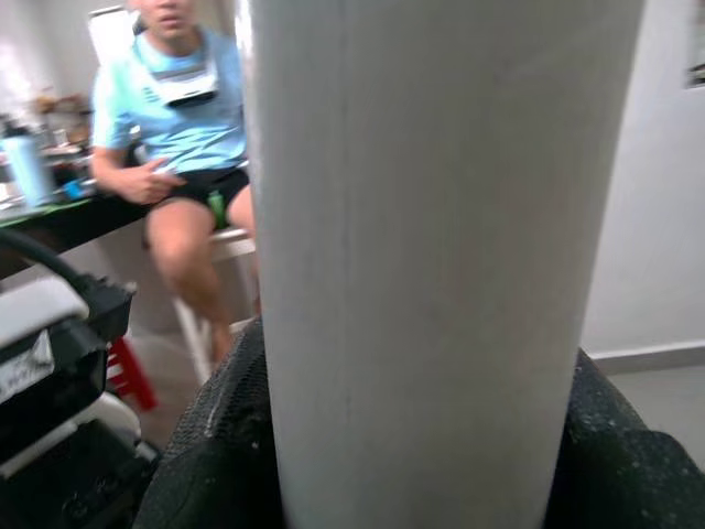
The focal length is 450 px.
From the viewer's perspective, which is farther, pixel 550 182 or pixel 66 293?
pixel 66 293

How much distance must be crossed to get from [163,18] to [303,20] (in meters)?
1.18

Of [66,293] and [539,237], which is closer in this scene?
[539,237]

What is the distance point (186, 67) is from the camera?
1.11 m

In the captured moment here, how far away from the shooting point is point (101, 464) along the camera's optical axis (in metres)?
0.13

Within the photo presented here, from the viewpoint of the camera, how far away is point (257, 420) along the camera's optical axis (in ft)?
0.20

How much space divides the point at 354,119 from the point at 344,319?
2.3cm

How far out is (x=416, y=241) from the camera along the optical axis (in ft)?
0.16

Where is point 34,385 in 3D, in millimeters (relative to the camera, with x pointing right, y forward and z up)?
(-85, 119, -32)

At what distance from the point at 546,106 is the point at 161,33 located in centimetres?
120.9

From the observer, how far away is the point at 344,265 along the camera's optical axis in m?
0.05

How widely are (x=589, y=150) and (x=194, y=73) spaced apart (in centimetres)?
124.1

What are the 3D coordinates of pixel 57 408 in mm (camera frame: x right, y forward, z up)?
(-83, 126, -40)

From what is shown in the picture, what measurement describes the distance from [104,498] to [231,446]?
0.10 metres

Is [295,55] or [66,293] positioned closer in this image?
[295,55]

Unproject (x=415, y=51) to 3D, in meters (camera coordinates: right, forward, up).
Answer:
(0.006, 0.043, 0.021)

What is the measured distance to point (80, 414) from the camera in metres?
0.14

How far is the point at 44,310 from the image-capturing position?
117 mm

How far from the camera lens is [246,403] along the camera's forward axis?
0.06 meters

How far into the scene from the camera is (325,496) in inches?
2.27
